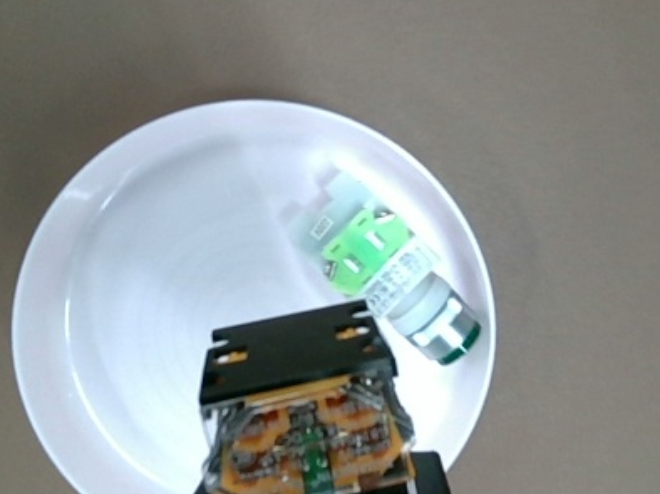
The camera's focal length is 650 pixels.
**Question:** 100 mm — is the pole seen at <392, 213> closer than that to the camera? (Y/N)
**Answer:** I'd need a view that shows the pole, and this one doesn't.

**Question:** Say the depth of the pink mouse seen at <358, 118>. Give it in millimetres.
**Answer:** No pink mouse in view, so I can't say.

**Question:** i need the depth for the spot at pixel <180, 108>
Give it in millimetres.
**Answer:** It's about 256 mm away.

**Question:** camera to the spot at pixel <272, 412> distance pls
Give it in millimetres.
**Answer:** 125 mm or so.

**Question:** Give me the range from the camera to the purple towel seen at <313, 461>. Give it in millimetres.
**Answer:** This photo doesn't show any purple towel.

